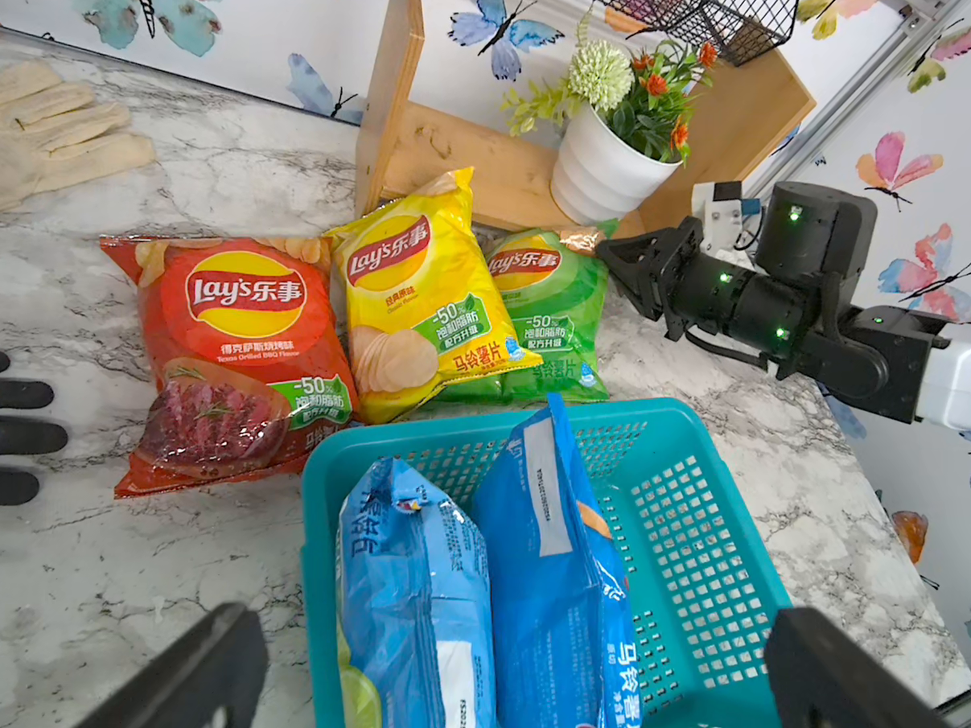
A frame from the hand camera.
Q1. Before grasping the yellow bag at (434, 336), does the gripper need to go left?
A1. Yes

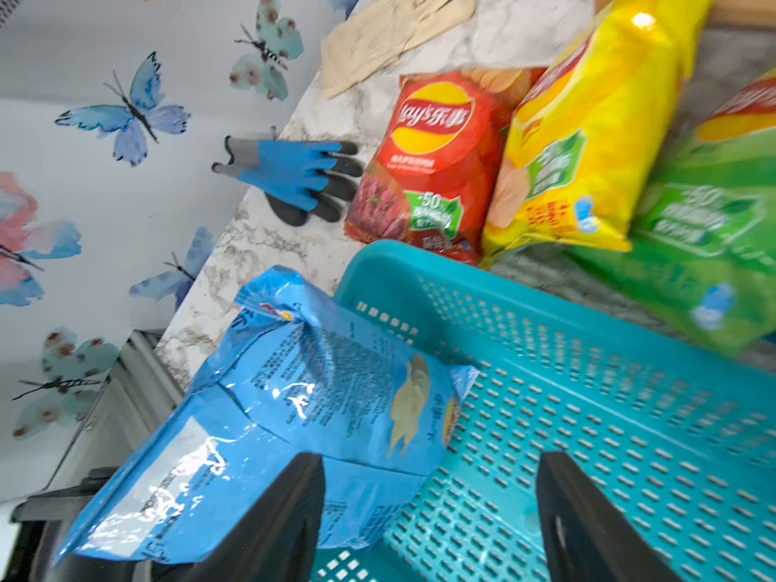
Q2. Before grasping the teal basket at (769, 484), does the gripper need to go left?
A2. No

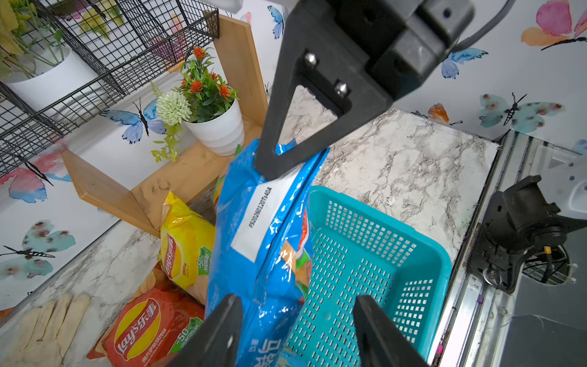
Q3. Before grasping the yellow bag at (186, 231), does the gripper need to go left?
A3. Yes

